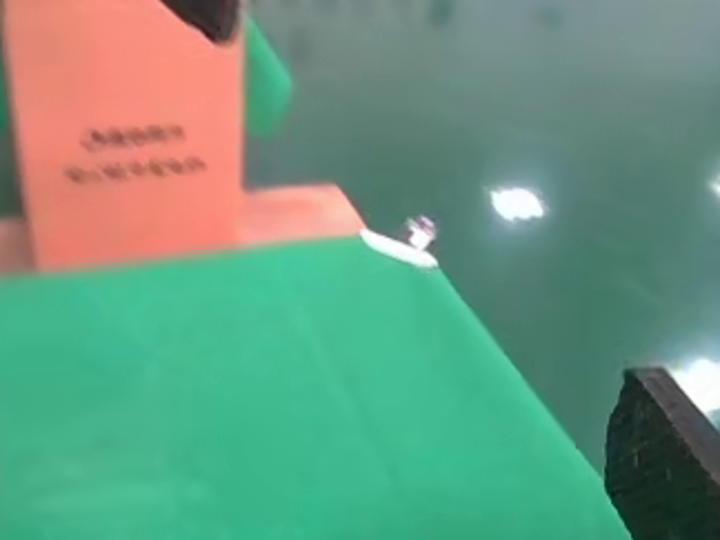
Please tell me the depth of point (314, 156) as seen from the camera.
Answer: Roughly 7.7 feet.
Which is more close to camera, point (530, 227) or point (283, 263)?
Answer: Point (283, 263).
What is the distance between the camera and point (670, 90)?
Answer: Roughly 9.2 feet.
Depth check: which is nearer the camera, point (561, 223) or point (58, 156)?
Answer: Point (58, 156).
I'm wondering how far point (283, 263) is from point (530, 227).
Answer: Roughly 4.3 feet.
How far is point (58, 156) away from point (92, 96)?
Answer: Roughly 0.4 feet.
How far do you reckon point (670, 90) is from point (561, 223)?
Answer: Roughly 2.8 feet.
